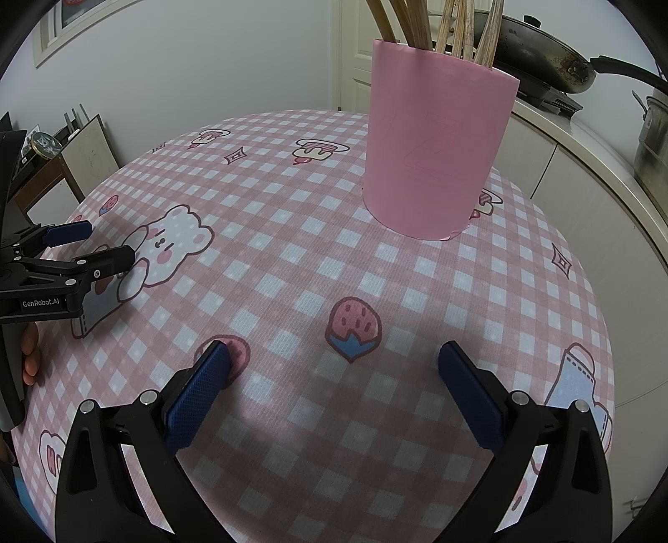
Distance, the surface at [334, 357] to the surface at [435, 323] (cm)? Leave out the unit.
5.2
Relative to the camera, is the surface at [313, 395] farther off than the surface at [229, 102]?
no
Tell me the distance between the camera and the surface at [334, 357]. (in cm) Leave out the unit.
11.1
